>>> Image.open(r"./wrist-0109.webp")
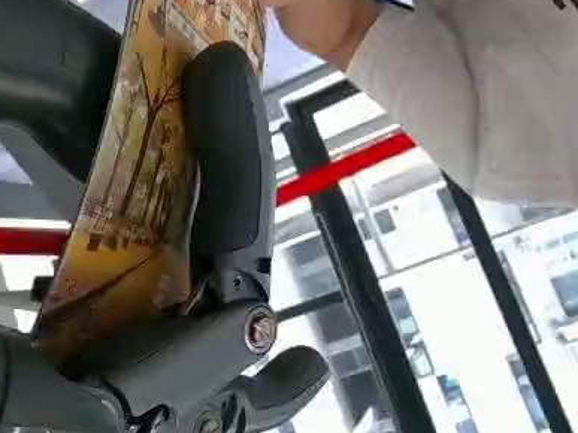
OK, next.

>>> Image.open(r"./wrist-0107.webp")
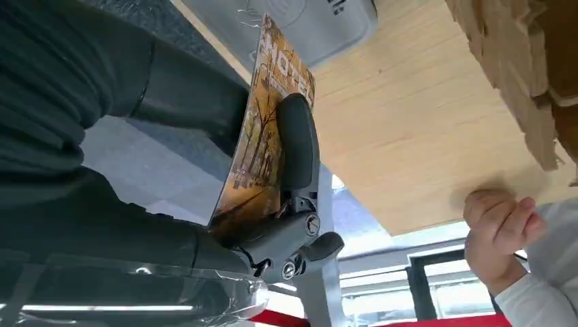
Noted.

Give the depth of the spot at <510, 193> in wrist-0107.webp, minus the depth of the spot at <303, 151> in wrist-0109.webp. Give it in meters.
-3.14

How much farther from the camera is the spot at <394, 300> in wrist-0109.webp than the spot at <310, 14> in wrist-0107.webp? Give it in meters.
3.35

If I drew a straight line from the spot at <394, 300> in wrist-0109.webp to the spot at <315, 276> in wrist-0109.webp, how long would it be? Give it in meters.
0.44

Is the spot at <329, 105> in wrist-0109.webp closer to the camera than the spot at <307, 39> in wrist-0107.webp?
no

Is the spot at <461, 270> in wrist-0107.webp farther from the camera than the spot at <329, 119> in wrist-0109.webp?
no

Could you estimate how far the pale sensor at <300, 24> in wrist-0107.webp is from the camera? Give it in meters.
0.19

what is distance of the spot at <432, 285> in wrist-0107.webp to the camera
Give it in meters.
3.12

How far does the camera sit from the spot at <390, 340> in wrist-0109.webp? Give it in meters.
3.48

